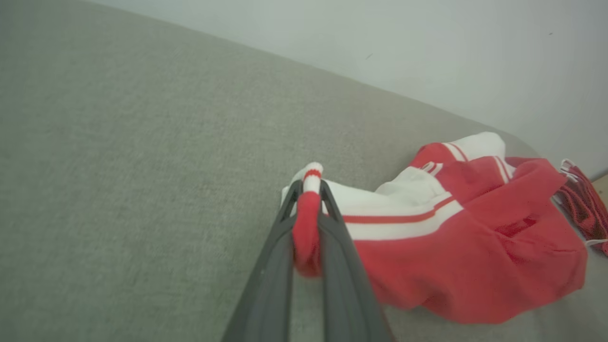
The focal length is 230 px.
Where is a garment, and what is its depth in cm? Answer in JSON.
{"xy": [471, 250], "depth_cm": 16.8}
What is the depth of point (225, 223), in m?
0.164
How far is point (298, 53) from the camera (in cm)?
51.9
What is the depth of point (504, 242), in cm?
18.0
